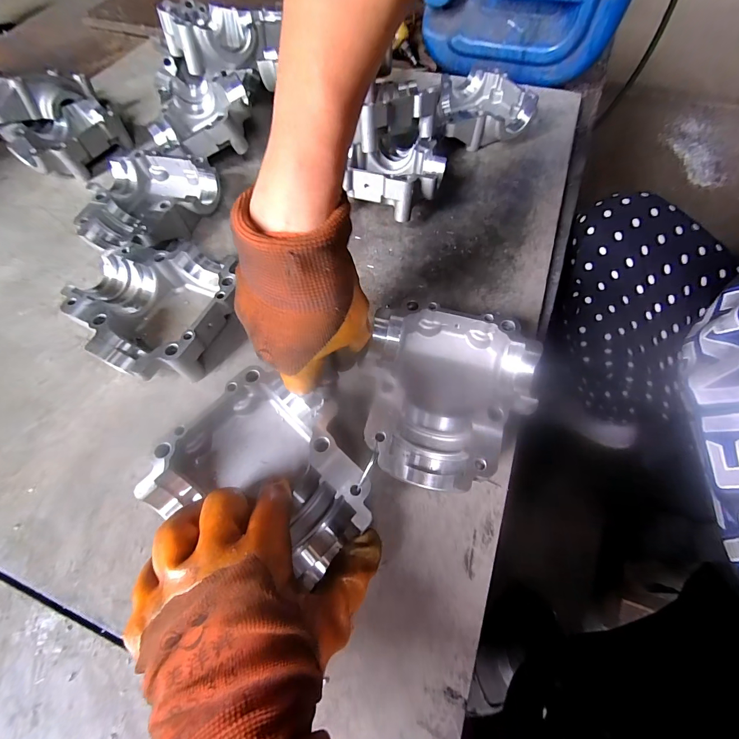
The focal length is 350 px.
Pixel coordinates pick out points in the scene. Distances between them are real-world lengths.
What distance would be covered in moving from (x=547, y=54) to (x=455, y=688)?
2.508 ft

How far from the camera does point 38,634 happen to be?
0.788ft

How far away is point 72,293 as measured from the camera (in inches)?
12.75

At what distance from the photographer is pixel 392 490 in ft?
0.88

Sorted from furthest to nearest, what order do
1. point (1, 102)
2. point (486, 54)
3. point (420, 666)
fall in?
point (486, 54) → point (1, 102) → point (420, 666)

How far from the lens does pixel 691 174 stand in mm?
1109

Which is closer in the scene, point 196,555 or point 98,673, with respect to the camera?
point 196,555

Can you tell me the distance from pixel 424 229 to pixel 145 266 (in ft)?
0.95

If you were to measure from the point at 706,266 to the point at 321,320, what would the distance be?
421mm

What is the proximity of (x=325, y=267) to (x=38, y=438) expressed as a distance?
1.017 ft

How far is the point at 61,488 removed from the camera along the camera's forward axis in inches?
11.11

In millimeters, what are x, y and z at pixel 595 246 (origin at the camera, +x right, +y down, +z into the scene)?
(261, -142, 406)

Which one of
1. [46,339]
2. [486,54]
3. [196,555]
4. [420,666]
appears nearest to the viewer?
[196,555]

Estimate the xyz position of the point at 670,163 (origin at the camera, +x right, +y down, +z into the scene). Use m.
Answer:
(0.961, -0.659, 1.123)

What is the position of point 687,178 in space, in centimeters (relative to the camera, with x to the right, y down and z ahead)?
(100.3, -60.3, 110.9)

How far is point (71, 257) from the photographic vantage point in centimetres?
40.8

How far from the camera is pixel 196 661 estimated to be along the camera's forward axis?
0.16 m

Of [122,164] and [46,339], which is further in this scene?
[122,164]

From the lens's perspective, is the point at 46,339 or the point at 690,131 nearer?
the point at 46,339

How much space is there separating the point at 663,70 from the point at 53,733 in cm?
206.8

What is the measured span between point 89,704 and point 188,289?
32.8 centimetres

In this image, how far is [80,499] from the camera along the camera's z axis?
27.7cm

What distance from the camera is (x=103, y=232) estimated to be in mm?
378
